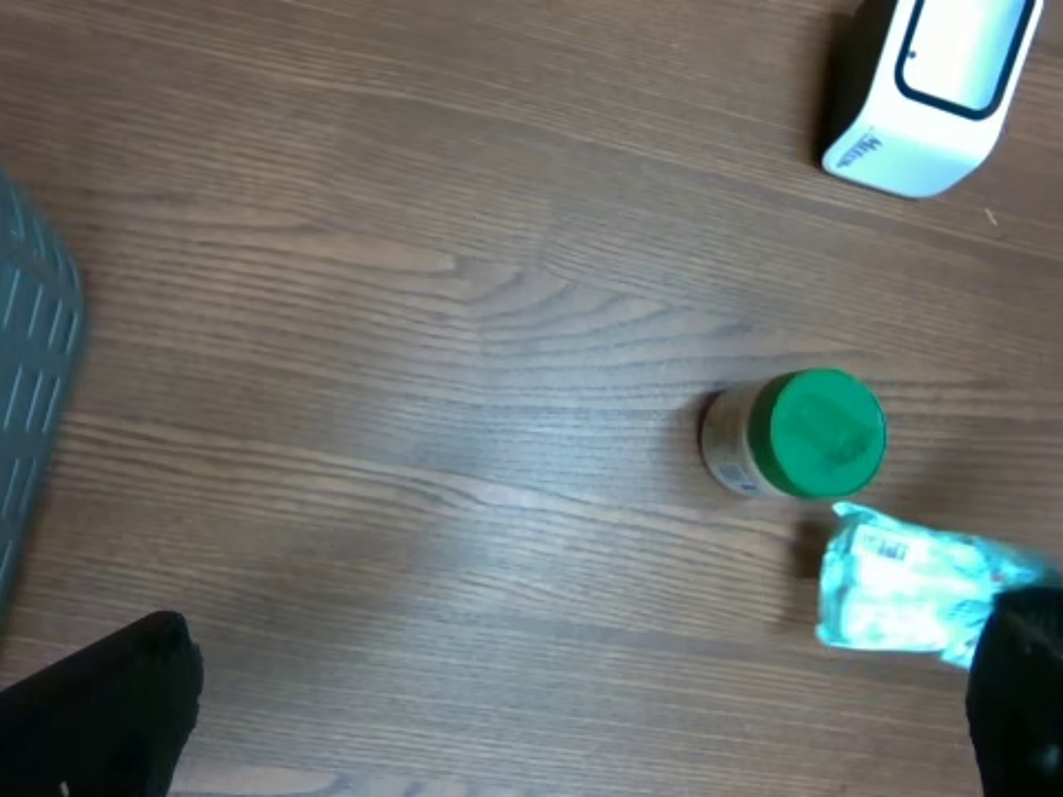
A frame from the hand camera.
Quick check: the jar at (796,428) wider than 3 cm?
yes
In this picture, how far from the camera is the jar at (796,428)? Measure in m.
Estimated at 0.352 m.
